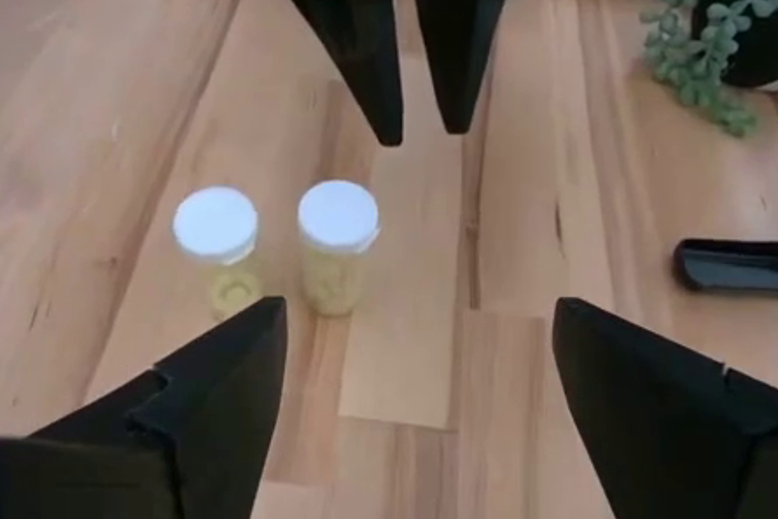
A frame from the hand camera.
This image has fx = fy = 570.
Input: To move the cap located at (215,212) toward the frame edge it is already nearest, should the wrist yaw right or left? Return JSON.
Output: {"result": "right"}
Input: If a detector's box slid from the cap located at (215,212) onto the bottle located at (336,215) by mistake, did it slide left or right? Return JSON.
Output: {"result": "right"}
